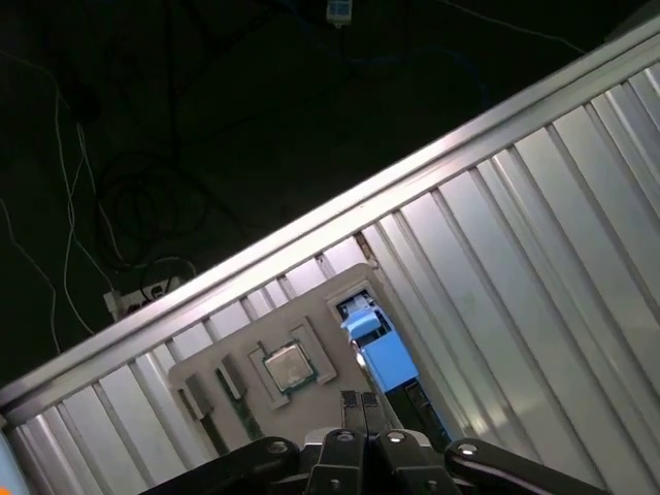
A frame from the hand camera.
camera to the grey holder at 309,307 distance pls
No need to be exact.
Answer: Its depth is about 0.36m.
Please tell me the depth of the disk at 381,352 as seen from the camera. No need to be exact.
Answer: 0.21m, roughly.
In this image, is the worktop at 537,226 over 0.2m away from the camera? (yes/no)
Answer: Yes.
